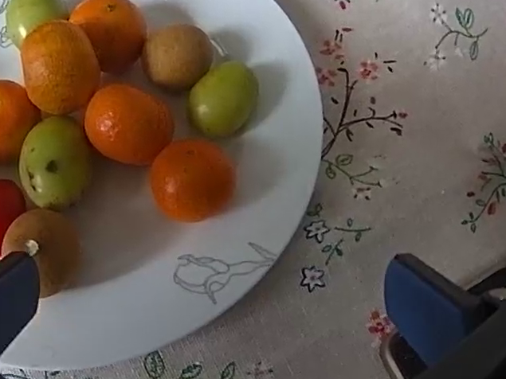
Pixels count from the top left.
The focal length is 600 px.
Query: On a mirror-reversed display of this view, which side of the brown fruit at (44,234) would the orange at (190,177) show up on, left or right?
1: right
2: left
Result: 2
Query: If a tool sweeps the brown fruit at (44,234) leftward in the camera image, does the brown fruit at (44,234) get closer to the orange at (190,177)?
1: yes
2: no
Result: 2
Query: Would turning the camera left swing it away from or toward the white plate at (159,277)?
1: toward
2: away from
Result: 1
